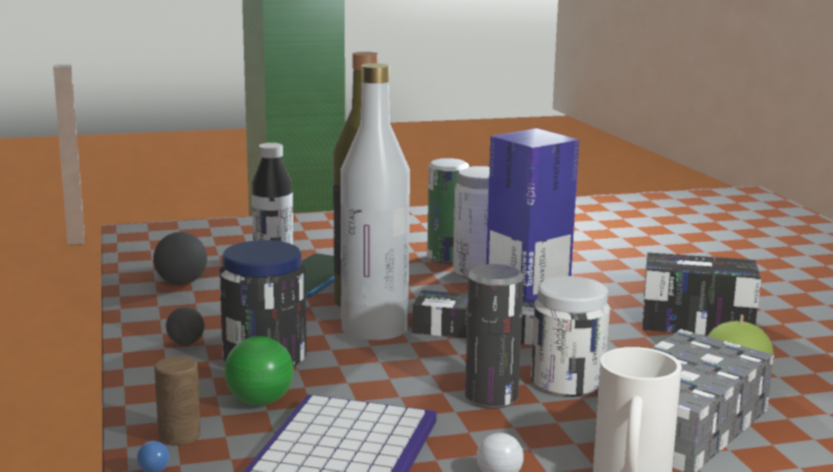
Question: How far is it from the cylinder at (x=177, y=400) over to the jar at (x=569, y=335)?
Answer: ~38 cm

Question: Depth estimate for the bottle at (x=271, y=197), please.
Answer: ~148 cm

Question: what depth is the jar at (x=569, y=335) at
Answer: ~111 cm

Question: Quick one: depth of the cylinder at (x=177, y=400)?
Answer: ~101 cm

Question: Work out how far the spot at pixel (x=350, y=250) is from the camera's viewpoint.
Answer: ~125 cm

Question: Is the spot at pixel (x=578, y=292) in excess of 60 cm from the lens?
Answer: yes

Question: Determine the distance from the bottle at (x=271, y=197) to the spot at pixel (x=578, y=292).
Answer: ~51 cm

